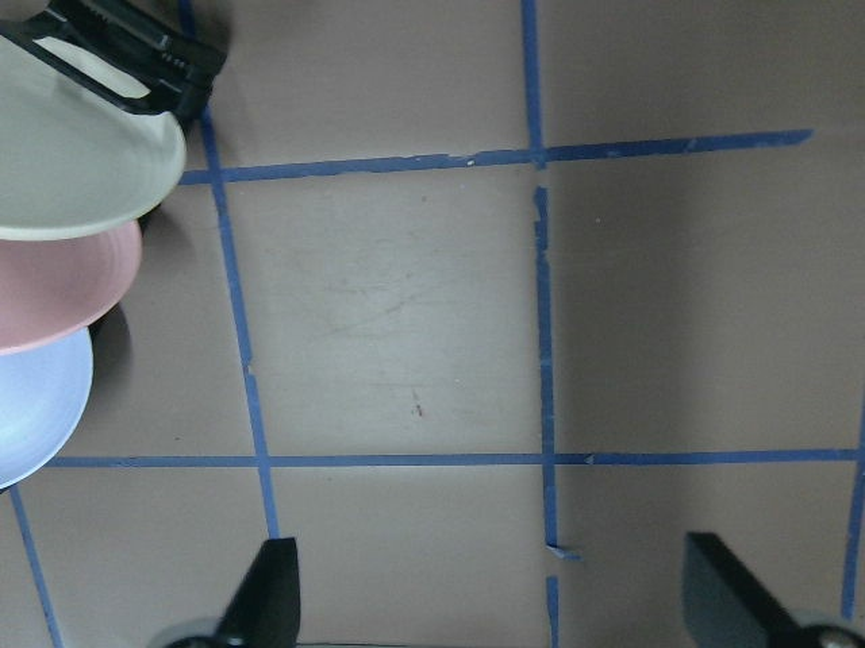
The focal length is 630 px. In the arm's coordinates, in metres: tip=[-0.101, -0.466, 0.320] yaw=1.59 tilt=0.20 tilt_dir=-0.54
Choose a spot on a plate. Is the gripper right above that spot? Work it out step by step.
Plate: pixel (58, 284)
Going straight down, the gripper lands at: (497, 284)
Gap right in the image ~ -0.292 m
Gap up in the image ~ 0.017 m
Image right, in the arm's axes = (cos(yaw), sin(yaw)) = (cos(1.59), sin(1.59)) = (-0.019, 1.000)
Image up, in the arm's axes = (-sin(yaw), cos(yaw)) = (-1.000, -0.019)
Move = gap right * image right + gap up * image up = -0.292 * (-0.019, 1.000) + 0.017 * (-1.000, -0.019) = (-0.011, -0.292) m
Goal = tip + move = (-0.101, -0.466) + (-0.011, -0.292) = (-0.112, -0.758) m
Length of the move = sqrt((-0.011)**2 + (-0.292)**2) = 0.292 m
Lined up (within 0.02 m)? 0.292 >= 0.02, so no
